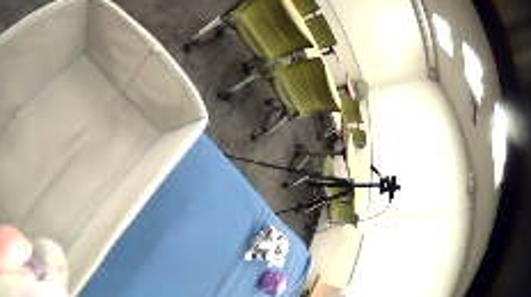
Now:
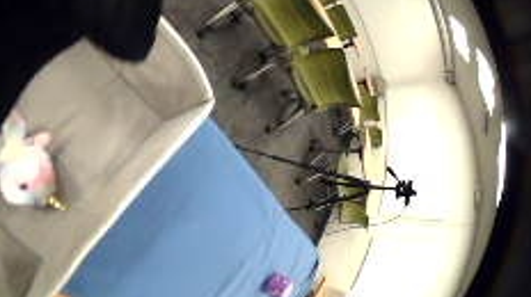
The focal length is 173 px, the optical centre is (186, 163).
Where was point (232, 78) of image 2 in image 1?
[217, 90]
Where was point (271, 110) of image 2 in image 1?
[255, 119]
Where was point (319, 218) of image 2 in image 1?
[309, 219]
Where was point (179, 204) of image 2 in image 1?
[178, 210]
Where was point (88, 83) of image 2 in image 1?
[92, 102]
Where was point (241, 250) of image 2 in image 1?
[236, 250]
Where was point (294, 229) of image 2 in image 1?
[285, 231]
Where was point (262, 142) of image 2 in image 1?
[248, 150]
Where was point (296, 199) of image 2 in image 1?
[284, 202]
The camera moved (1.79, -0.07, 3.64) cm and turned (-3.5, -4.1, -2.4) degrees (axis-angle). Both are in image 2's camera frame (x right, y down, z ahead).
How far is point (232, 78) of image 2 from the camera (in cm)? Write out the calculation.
Match in image 1: (217, 90)
Lens distortion: too large to triangulate
Depth ≈ 130.0 cm
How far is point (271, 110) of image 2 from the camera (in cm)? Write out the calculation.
Match in image 1: (255, 119)
Lens distortion: too large to triangulate
Depth ≈ 152.3 cm
